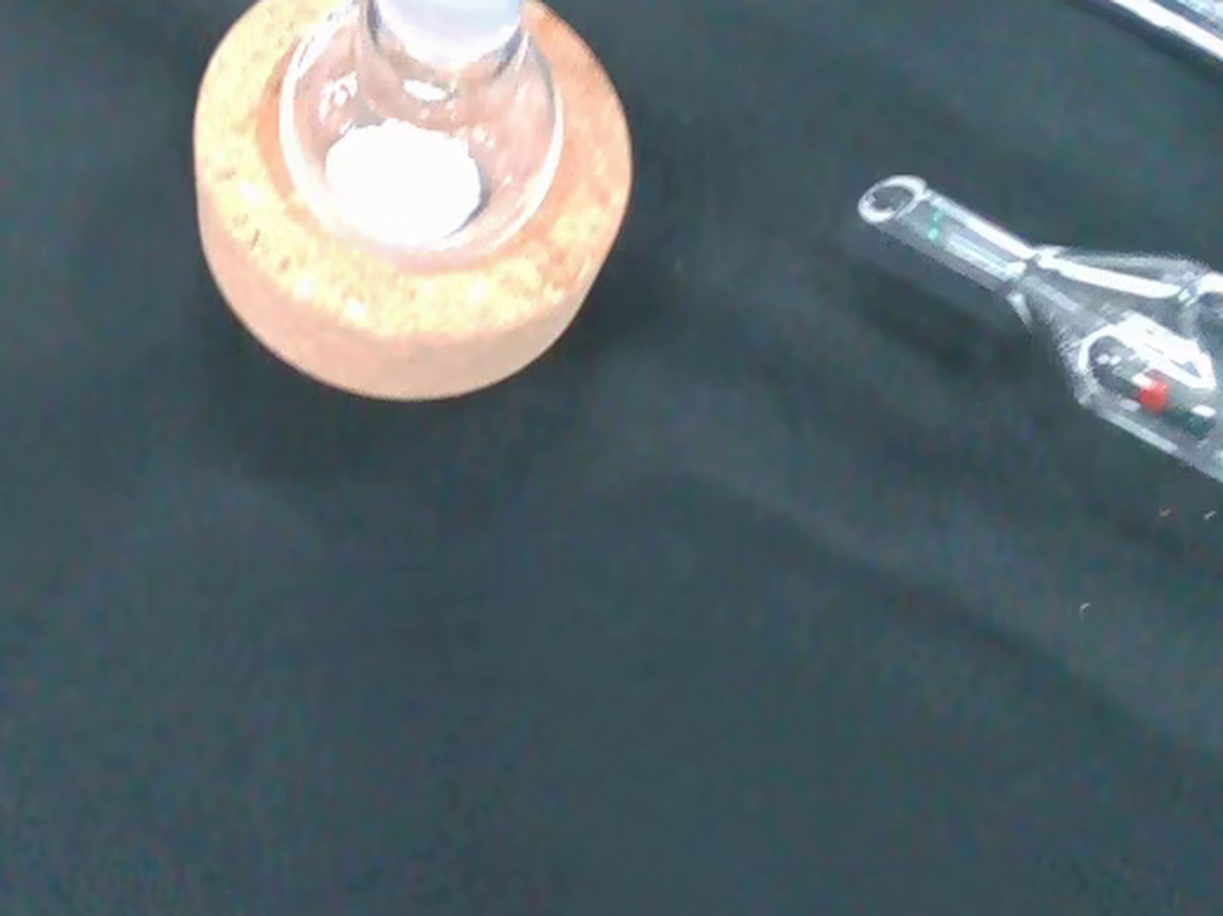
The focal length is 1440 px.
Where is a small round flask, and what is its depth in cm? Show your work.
Location: (417, 102)
Edges: (330, 13), (556, 95)
Size in the image = √((556 - 330)² + (95 - 13)²) = 240 px
Actual size ≈ 4.2 cm
Distance from the camera = focal length · actual size / size in the image = 1440 · 4.2 / 240 = 25.2 cm
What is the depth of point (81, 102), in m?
0.279
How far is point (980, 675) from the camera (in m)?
0.277
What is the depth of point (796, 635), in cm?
27.2
